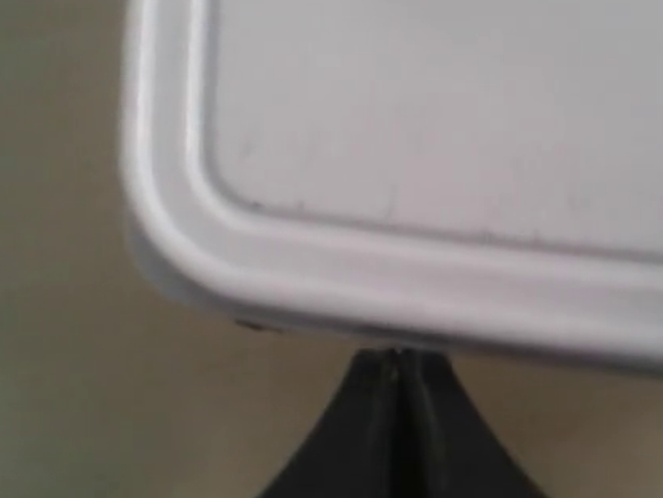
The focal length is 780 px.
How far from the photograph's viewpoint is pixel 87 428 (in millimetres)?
195

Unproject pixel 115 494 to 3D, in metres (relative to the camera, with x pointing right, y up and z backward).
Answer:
(-0.049, -0.056, -0.192)

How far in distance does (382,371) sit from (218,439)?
0.090 m

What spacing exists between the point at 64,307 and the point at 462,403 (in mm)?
129

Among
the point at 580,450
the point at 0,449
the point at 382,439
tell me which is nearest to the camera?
the point at 382,439

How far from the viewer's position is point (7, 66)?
20.9cm

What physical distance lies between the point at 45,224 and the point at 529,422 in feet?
0.413

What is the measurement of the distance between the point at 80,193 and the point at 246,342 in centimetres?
5.7

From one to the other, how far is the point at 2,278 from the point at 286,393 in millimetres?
78

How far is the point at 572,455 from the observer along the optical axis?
0.555ft

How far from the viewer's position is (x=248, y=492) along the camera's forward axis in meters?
0.185

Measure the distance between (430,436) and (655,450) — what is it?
0.097 meters

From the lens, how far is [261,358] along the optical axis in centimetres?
18.7

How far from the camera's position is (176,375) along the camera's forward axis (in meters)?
0.191

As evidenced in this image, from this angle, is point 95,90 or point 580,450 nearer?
point 580,450

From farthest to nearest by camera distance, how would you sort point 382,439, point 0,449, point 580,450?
point 0,449 > point 580,450 > point 382,439

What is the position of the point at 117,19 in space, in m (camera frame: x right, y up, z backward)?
(-0.054, 0.059, -0.203)

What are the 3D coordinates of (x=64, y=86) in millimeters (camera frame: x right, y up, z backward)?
(-67, 41, -205)

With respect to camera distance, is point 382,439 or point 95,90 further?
point 95,90

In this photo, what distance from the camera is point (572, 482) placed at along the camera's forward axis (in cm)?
16.9

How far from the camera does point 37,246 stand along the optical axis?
0.664 feet

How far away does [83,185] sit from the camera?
0.660 ft
